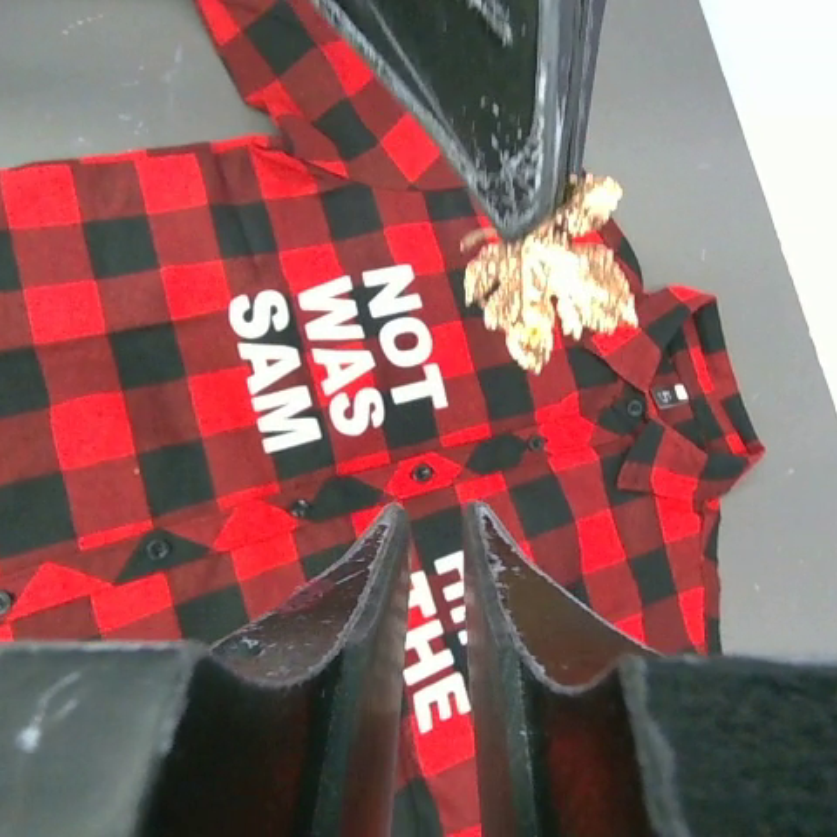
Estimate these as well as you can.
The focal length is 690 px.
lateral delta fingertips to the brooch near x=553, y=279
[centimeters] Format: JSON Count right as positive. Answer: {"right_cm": 2.4}
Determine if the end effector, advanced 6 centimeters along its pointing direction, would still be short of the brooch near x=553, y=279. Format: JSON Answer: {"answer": false}
